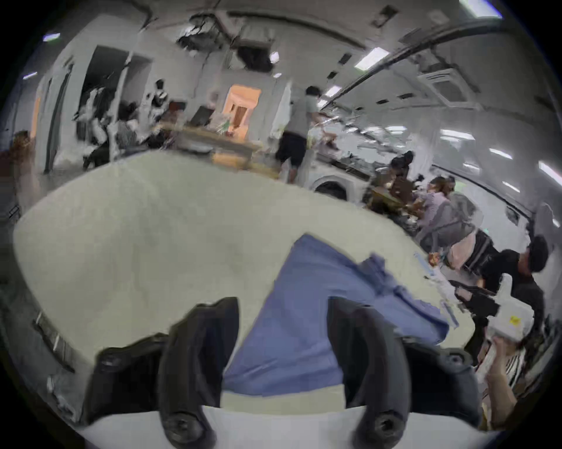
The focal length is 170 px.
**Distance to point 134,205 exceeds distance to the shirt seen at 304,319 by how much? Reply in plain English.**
7.8 centimeters farther.

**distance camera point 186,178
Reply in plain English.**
Point 186,178 sits about 62.4 centimeters away.

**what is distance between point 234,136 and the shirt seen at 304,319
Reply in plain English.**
Somewhere around 129.7 centimeters.

